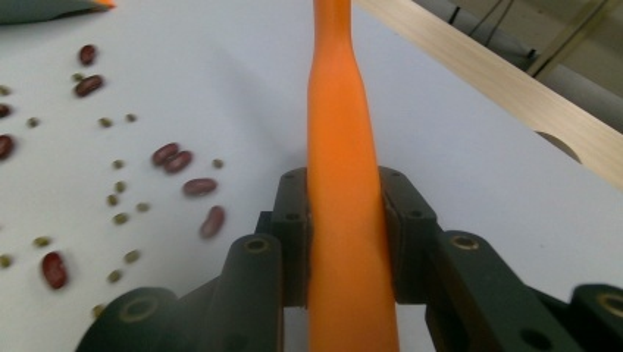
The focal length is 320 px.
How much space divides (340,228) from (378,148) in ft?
0.396

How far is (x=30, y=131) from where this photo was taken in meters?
0.163

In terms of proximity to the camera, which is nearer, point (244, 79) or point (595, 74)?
point (244, 79)

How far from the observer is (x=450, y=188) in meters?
0.185

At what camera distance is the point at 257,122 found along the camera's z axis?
0.190 metres

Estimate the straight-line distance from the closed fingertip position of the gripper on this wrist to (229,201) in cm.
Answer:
6.8

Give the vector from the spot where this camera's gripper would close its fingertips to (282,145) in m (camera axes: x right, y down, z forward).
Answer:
(-0.025, -0.023, 0.071)

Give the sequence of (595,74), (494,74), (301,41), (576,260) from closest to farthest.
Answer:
(576,260), (301,41), (494,74), (595,74)

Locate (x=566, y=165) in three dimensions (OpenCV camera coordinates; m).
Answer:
(0.170, -0.007, 0.211)

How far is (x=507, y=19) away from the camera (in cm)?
110.3

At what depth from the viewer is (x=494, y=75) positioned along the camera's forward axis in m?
0.289

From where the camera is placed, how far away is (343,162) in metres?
0.083

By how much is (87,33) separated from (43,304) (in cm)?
17.6

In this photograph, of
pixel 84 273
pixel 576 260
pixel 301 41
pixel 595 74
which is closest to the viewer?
pixel 84 273

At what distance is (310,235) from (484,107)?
20.6 centimetres

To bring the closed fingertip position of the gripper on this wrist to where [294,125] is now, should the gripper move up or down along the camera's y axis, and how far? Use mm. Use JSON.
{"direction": "up", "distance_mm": 37}

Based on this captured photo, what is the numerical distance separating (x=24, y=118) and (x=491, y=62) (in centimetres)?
35.7

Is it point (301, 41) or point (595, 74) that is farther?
point (595, 74)

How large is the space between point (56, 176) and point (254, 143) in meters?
0.097

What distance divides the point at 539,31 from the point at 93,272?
4.506ft

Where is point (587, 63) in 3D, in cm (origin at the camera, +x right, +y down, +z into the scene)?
(90.2, -36.5, 103.6)

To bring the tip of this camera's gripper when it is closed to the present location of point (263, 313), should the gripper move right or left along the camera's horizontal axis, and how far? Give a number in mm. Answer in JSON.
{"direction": "left", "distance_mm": 16}

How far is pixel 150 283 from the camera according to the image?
0.132 meters

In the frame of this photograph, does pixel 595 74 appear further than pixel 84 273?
Yes

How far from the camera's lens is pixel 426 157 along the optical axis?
195 millimetres

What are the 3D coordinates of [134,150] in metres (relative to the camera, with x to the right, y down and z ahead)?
(-0.093, -0.013, 0.167)

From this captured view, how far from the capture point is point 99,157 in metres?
0.161
